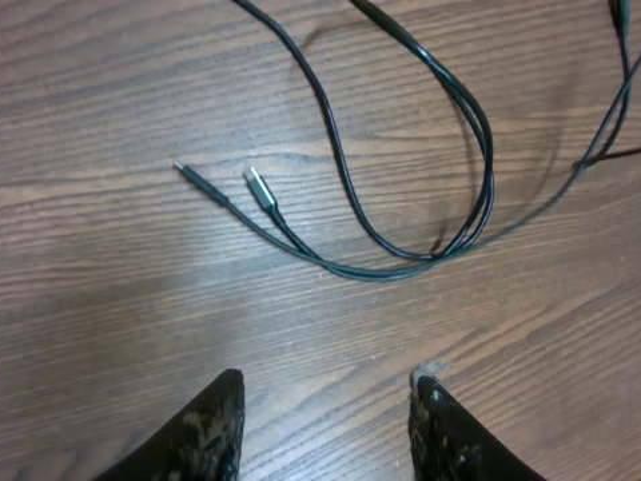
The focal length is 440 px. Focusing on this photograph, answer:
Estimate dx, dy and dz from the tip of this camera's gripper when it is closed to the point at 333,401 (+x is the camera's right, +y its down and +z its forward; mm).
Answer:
(7, 81, 213)

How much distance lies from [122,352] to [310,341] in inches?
4.74

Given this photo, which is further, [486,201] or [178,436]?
[486,201]

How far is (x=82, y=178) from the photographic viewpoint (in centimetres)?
26.7

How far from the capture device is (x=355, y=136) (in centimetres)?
31.7

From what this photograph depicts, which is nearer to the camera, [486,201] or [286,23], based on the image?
[286,23]

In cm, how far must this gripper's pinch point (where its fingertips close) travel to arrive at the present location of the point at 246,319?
20.5

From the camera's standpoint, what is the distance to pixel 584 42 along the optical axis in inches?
14.99

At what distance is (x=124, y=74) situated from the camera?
0.274 metres

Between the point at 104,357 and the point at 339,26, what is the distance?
0.275 meters

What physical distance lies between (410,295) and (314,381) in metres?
0.095

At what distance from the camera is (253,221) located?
0.965 ft

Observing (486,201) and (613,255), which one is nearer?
(486,201)

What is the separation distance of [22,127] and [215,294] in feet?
0.493

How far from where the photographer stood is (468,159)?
344mm

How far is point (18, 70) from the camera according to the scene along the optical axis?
0.258m

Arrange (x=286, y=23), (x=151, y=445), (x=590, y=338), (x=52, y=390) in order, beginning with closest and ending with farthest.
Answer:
(x=151, y=445) → (x=52, y=390) → (x=286, y=23) → (x=590, y=338)

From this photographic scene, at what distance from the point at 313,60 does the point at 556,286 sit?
274mm

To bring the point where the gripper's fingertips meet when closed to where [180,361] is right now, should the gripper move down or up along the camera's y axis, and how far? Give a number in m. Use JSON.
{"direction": "down", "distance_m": 0.044}

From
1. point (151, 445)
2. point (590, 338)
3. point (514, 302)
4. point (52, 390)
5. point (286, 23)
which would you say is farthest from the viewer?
point (590, 338)

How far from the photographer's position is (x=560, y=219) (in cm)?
36.9

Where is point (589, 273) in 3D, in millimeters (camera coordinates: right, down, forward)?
(241, 29, 377)

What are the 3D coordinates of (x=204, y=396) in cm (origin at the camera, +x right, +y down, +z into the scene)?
(-2.1, 2.8, 7.9)

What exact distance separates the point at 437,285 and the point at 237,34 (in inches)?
9.11

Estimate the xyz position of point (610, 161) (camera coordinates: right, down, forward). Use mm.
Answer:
(267, -73, 387)

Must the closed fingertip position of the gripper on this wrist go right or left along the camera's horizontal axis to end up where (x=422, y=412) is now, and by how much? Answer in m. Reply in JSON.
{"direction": "right", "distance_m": 0.018}

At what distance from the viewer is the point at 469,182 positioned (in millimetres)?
344
